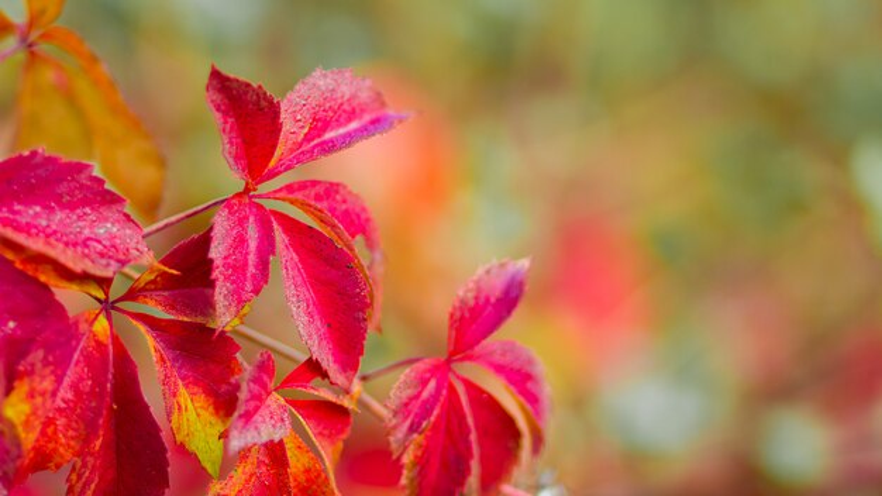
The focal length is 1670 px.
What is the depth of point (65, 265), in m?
0.41
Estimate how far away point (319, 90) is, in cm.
45.5
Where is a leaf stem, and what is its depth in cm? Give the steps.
Location: (302, 358)
Edges: (237, 326), (388, 414)
Apparent size = √((388 - 237)² + (414 - 326)²) = 175 px
Actual size ≈ 5.0 cm
Distance = focal length × actual size / apparent size = 1670 × 5.0 / 175 = 47.7 cm
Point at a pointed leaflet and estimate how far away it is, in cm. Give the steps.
Location: (110, 124)
Edges: (57, 26), (155, 213)
Apparent size = √((155 - 57)² + (213 - 26)²) = 211 px
Actual size ≈ 7.1 cm
Distance = focal length × actual size / apparent size = 1670 × 7.1 / 211 = 56.2 cm
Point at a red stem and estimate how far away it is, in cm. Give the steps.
Location: (181, 217)
Edges: (144, 233), (226, 197)
Apparent size = √((226 - 144)² + (233 - 197)²) = 90 px
Actual size ≈ 2.4 cm
Distance = focal length × actual size / apparent size = 1670 × 2.4 / 90 = 44.5 cm
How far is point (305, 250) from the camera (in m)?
0.44
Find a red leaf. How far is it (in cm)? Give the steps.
Location: (324, 296)
Edges: (288, 216), (352, 378)
Apparent size = √((352 - 288)² + (378 - 216)²) = 174 px
Actual size ≈ 4.6 cm
Distance = focal length × actual size / apparent size = 1670 × 4.6 / 174 = 44.1 cm
